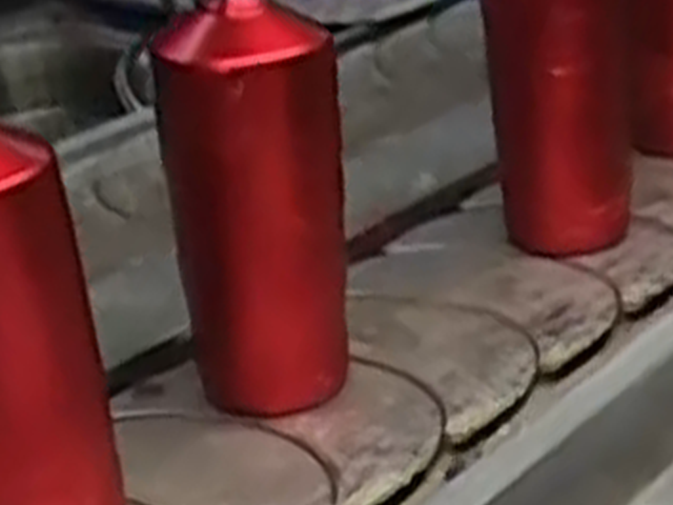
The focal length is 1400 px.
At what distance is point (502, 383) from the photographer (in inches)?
26.75

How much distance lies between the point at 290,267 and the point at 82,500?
16.5 cm

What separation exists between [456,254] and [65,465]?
1.127ft

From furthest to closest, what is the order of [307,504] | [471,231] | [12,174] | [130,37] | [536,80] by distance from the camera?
1. [130,37]
2. [471,231]
3. [536,80]
4. [307,504]
5. [12,174]

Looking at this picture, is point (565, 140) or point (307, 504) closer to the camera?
point (307, 504)

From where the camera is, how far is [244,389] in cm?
68.3

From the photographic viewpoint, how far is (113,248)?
917 millimetres

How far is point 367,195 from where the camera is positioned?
0.911 metres

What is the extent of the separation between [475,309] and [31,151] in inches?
12.59

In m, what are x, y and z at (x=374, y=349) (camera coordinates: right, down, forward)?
(0.020, 0.051, 0.734)

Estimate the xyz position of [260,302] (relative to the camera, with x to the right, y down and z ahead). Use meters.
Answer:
(-0.036, 0.024, 0.668)

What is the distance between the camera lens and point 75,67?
143.8cm

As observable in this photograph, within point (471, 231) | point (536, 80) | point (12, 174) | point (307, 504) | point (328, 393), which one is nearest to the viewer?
point (12, 174)

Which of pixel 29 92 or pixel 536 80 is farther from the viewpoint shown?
pixel 29 92

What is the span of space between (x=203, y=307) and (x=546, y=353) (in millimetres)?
173

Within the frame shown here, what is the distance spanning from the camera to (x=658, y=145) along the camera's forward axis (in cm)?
94.3

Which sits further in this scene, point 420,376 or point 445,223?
point 445,223

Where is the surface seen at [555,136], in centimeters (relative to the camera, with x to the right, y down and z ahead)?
(12.4, -6.6, 79.2)

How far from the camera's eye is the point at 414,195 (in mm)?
884

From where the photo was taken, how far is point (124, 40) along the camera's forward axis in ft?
4.727

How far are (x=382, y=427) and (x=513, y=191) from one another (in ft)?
0.738

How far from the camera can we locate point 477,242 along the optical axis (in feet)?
2.755

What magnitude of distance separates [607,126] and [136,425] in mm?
343
